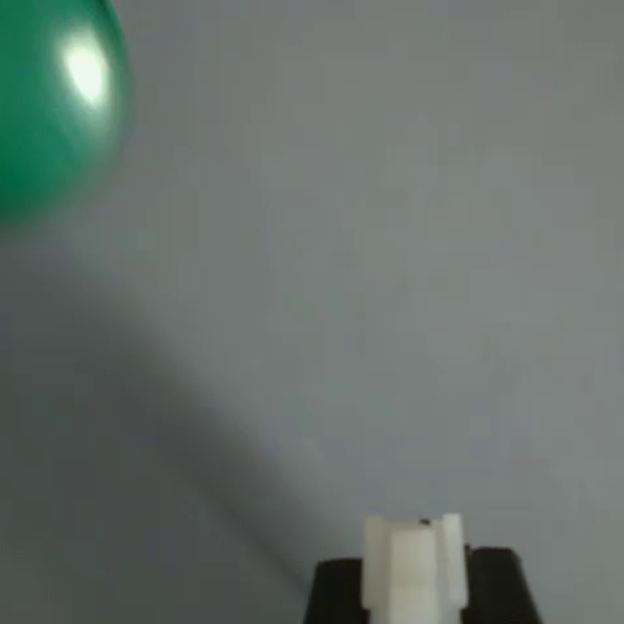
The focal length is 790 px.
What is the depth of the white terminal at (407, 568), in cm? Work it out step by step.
Actual size ~ 1.4 cm
Edges: (363, 568), (464, 568)
Size in the image = 464 - 363 = 101 px
Distance = focal length * actual size / size in the image = 790 * 1.4 / 101 = 11.0 cm
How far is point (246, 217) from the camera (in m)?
0.245
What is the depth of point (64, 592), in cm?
24.5
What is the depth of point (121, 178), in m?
0.241
